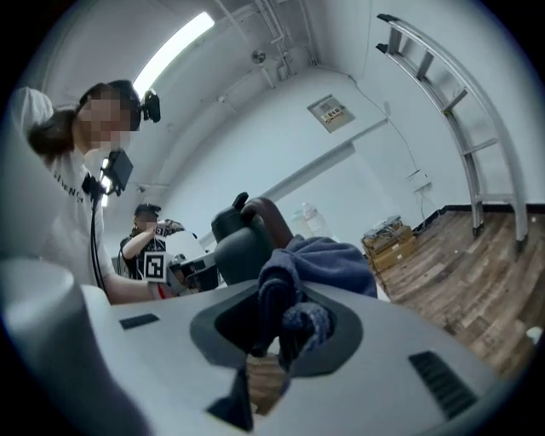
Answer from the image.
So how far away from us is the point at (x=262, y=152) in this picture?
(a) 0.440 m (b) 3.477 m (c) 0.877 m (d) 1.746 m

d

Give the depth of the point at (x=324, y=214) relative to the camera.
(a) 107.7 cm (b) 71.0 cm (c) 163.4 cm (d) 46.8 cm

c

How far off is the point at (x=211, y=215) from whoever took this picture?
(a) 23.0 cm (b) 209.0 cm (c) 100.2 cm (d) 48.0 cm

b

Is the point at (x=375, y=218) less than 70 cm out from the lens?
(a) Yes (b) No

b

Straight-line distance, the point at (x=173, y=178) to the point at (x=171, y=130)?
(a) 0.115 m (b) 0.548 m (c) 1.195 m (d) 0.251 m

c

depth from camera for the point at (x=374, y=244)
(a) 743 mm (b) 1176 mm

b

